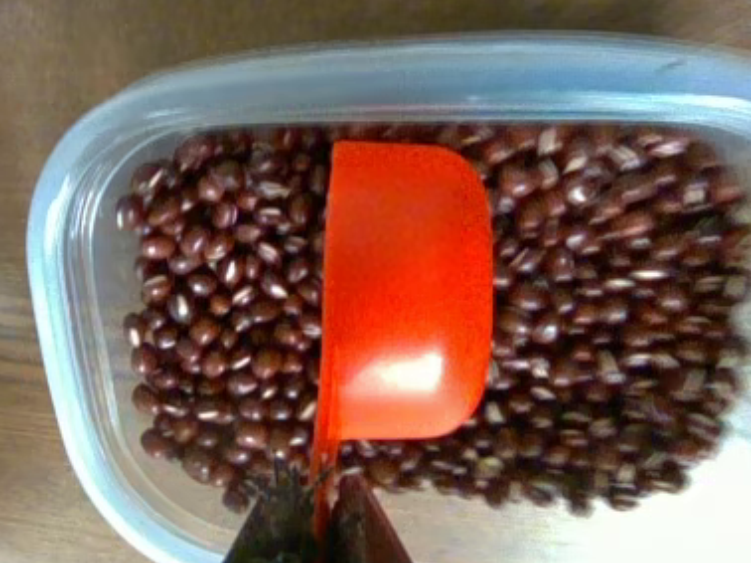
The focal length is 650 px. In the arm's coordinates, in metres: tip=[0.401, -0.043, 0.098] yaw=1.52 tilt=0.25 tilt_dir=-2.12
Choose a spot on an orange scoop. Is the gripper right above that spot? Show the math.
Orange scoop: at (394, 184)
Spot straight below the gripper: (408, 279)
Gap right in the picture ≈ 0.005 m (measured parallel to the ground, though from here the point appears left of the landing spot)
Gap up in the picture ≈ 0.042 m
Picture right, in the arm's axes = (cos(yaw), sin(yaw)) = (cos(1.52), sin(1.52)) = (0.051, 0.999)
Picture up, in the arm's axes = (-sin(yaw), cos(yaw)) = (-0.999, 0.051)
Move = gap right × picture right + gap up × picture up = 0.005 × (0.051, 0.999) + 0.042 × (-0.999, 0.051) = (-0.042, 0.007) m
Target = tip + move = (0.401, -0.043) + (-0.042, 0.007) = (0.359, -0.036) m
Distance to move = √((-0.042)² + 0.007²) = 0.043 m
Lined up (within 0.02 m)? 0.043 ≥ 0.02, so no
